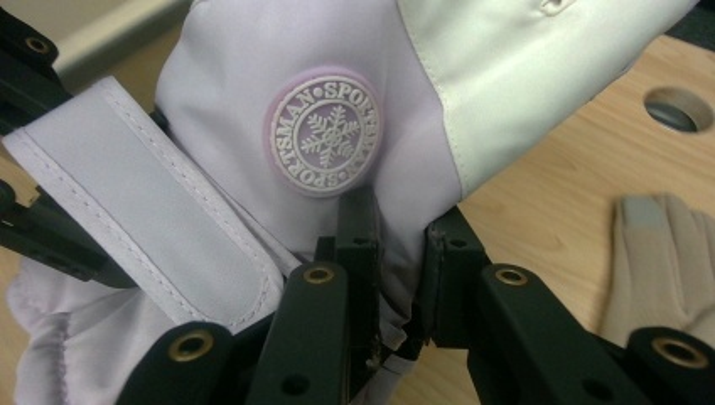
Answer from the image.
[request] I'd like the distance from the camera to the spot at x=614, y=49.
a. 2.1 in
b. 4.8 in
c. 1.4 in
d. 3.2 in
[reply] d
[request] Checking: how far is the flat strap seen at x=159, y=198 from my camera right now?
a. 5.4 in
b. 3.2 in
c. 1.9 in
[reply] b
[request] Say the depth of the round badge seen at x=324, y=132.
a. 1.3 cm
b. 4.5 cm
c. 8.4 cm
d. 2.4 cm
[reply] c
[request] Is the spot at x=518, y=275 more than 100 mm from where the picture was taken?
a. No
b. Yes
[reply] a
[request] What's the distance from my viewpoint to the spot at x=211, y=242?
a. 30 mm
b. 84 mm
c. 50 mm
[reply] b
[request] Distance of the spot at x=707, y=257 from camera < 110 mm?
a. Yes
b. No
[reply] b
